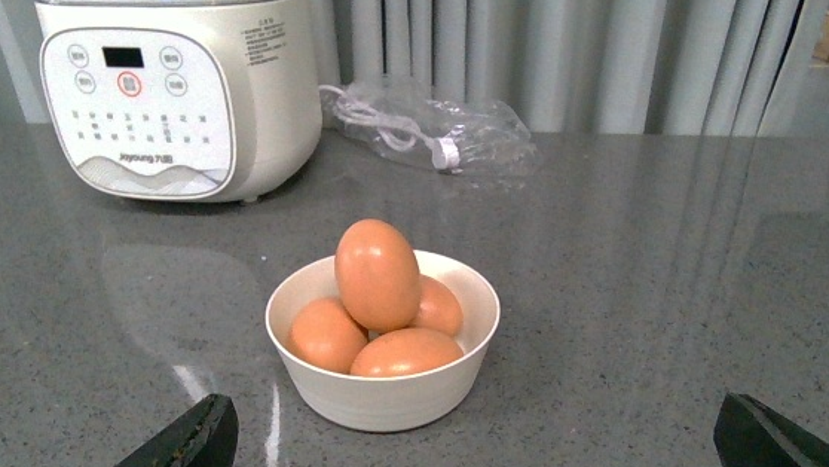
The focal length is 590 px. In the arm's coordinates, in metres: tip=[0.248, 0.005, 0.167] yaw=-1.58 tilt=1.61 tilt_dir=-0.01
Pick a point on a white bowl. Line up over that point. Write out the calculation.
White bowl: at (413, 400)
Spot straight below the gripper: below the picture
Gap right in the picture ≈ -0.012 m
Gap up in the picture ≈ 0.137 m
Picture right, in the arm's axes = (cos(yaw), sin(yaw)) = (cos(-1.58), sin(-1.58)) = (-0.009, -1.000)
Picture up, in the arm's axes = (-sin(yaw), cos(yaw)) = (1.000, -0.009)
Move = gap right × picture right + gap up × picture up = -0.012 × (-0.009, -1.000) + 0.137 × (1.000, -0.009) = (0.137, 0.011) m
Target = tip + move = (0.248, 0.005) + (0.137, 0.011) = (0.385, 0.016) m
Length of the move = √(0.137² + 0.011²) = 0.137 m
Lined up before the move (within 0.02 m)? 0.137 ≥ 0.02, so no
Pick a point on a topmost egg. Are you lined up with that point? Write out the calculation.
Topmost egg: at (375, 263)
Spot straight below the gripper: below the picture
Gap right in the picture ≈ -0.030 m
Gap up in the picture ≈ 0.182 m
Picture right, in the arm's axes = (cos(yaw), sin(yaw)) = (cos(-1.58), sin(-1.58)) = (-0.009, -1.000)
Picture up, in the arm's axes = (-sin(yaw), cos(yaw)) = (1.000, -0.009)
Move = gap right × picture right + gap up × picture up = -0.030 × (-0.009, -1.000) + 0.182 × (1.000, -0.009) = (0.182, 0.028) m
Target = tip + move = (0.248, 0.005) + (0.182, 0.028) = (0.430, 0.033) m
Length of the move = √(0.182² + 0.028²) = 0.184 m
Lined up (within 0.02 m)? 0.184 ≥ 0.02, so no
